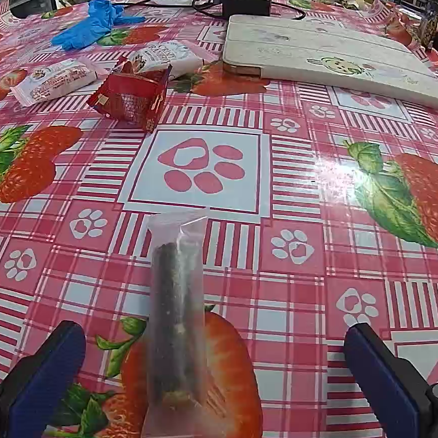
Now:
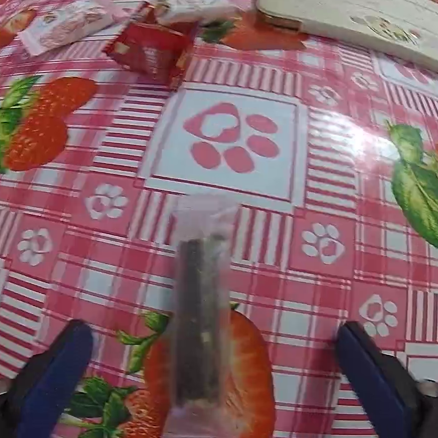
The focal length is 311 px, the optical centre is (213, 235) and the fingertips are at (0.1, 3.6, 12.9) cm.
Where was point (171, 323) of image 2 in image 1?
[148, 325]
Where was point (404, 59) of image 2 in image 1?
[359, 90]
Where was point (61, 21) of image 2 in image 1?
[49, 77]
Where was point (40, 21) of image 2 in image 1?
[31, 78]
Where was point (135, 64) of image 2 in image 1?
[114, 110]
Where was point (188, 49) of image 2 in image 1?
[161, 95]
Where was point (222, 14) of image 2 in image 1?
[191, 67]
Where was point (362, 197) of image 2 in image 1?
[327, 204]
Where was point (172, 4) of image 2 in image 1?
[147, 60]
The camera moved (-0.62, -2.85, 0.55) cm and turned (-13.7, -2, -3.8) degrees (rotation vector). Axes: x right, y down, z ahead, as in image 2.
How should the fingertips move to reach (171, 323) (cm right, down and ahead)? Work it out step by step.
Match in image 1: (148, 325)
Lens distortion: small
Without the rotation = (148, 325) rotated by (13.7, 2, 3.8) degrees = (158, 244)
Disparity in y = 244 - 323 = -79 px
Pixels from centre = 244 - 235 = 9 px
Depth = (focal length · move down - pixels from centre · move ahead) / disparity = (311 · (-2.85) - 9 · 0.55) / (-79) = (-886.35 - 4.95) / (-79) = -891.3 / (-79) = 11.3 cm
Right of the camera = (x - centre x) · depth / focal length = (171 - 213) · 11.3 / 311 = -1.5 cm
Down from the camera = (y - centre y) · depth / focal length = (323 - 235) · 11.3 / 311 = 3.2 cm
Offset = (right, down, depth) - fingertips = (-1.5, 3.2, 11.3) - (0.1, 3.6, 12.9) = (-1.6, -0.4, -1.6) cm
Is that point where the fingertips would close? yes
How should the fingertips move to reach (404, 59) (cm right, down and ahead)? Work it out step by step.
Match in image 1: (359, 90)
Lens distortion: too large to triangulate
Depth by eye ≈ 18.5 cm
Right of the camera ≈ 15.3 cm
Down from the camera ≈ -14.2 cm
Offset = (right, down, depth) - fingertips = (15.3, -14.2, 18.5) - (0.1, 3.6, 12.9) = (15.2, -17.8, 5.6) cm
Is that point where the fingertips would close? no
